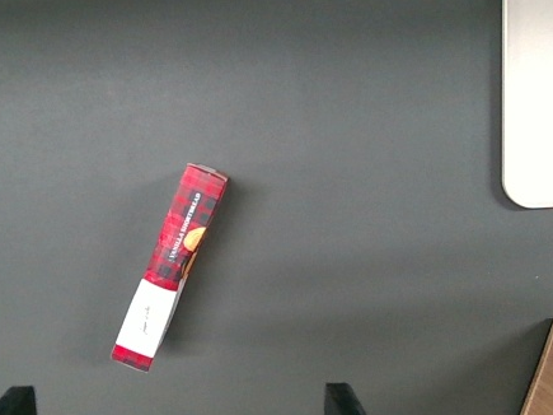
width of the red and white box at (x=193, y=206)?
I'd estimate 0.04 meters.

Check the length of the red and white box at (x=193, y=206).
It's 0.22 meters long.

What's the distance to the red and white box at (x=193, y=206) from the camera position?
Roughly 0.47 meters.

